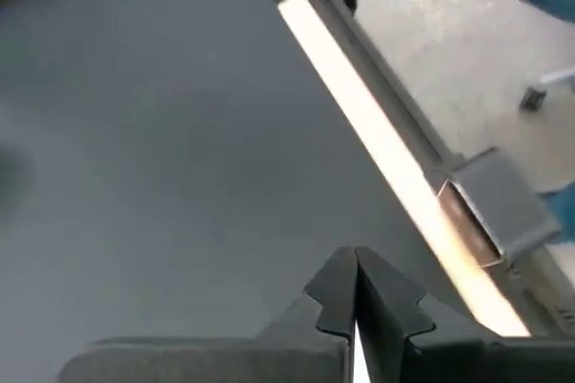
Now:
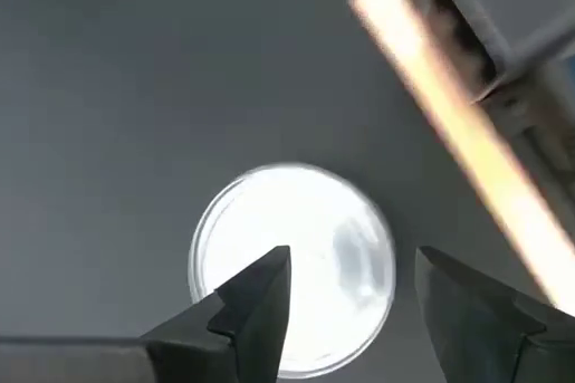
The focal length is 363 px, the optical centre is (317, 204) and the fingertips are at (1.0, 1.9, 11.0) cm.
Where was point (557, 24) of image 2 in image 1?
[538, 233]
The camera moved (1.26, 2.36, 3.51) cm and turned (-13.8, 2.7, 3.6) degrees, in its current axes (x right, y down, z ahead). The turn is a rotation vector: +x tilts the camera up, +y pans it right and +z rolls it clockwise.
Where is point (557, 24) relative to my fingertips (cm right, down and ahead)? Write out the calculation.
In image 1: (538, 233)
Lens distortion: small
Corrected for the turn = (538, 233) rotated by (13.8, -2.7, -3.6) degrees = (517, 132)
Parallax in y = 132 - 24 = 108 px
Pixels from centre = 132 - 204 = -72 px
Depth = (focal length * move down - pixels from centre * move ahead) / parallax = (363 * 2.36 - (-72) * 3.51) / 108 = (856.68 - (-252.72)) / 108 = 1109.4 / 108 = 10.3 cm
Right of the camera = (x - centre x) * depth / focal length = (557 - 317) * 10.3 / 363 = 6.8 cm
Down from the camera = (y - centre y) * depth / focal length = (24 - 204) * 10.3 / 363 = -5.1 cm
Offset = (right, down, depth) - fingertips = (6.8, -5.1, 10.3) - (1.0, 1.9, 11.0) = (5.8, -7.0, -0.7) cm
Would the fingertips close on that exact spot? no
